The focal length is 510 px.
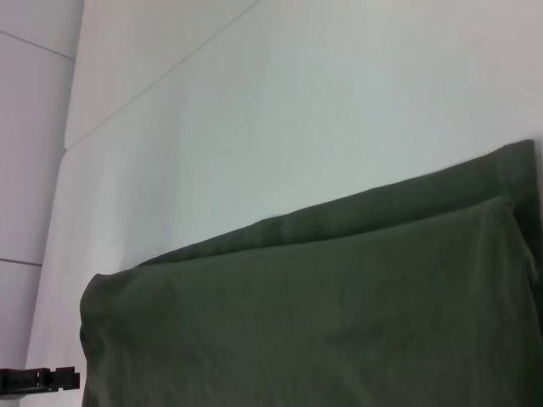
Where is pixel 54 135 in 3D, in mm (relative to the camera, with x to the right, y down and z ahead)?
(-406, -127, 947)

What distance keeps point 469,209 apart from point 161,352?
32.3 cm

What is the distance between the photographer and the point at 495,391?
235 mm

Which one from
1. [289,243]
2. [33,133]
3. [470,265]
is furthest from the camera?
[33,133]

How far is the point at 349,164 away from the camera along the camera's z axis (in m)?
0.350

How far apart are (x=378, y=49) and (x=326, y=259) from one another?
148 millimetres

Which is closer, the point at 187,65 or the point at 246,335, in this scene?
the point at 246,335

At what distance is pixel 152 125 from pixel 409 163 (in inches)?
15.82

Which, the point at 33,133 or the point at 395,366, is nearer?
the point at 395,366

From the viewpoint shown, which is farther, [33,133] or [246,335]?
[33,133]

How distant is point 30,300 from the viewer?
0.891 meters

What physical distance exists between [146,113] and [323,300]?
42.0 centimetres

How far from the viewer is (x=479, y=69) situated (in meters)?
0.288

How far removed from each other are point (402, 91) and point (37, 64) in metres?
0.820

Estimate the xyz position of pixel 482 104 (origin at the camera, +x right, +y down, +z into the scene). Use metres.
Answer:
(0.112, -0.055, 0.282)

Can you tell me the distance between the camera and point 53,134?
946mm

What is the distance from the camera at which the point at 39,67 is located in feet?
3.090

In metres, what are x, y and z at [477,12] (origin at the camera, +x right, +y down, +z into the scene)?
(0.115, -0.111, 0.298)

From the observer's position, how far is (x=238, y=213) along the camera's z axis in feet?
1.446

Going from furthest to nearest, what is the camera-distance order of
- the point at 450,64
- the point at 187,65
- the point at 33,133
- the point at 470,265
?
1. the point at 33,133
2. the point at 187,65
3. the point at 450,64
4. the point at 470,265

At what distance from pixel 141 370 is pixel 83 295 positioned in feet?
0.547

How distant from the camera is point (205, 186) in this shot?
49.6 centimetres

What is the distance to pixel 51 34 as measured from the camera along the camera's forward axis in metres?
0.964
